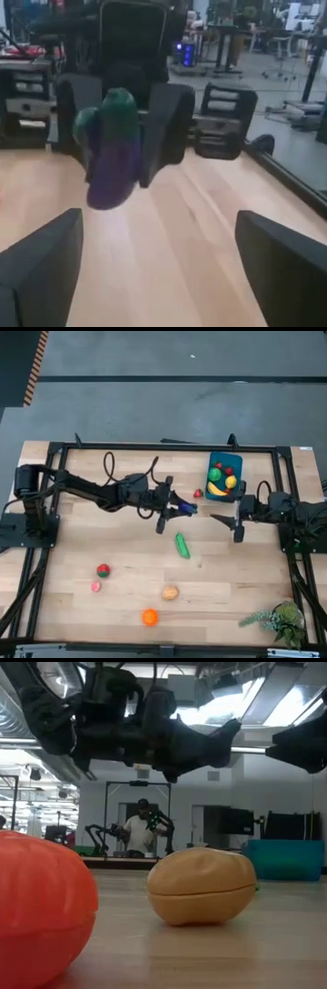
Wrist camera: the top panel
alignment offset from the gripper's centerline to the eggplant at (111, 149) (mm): left 17, up 15
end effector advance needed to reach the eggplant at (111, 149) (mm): 48
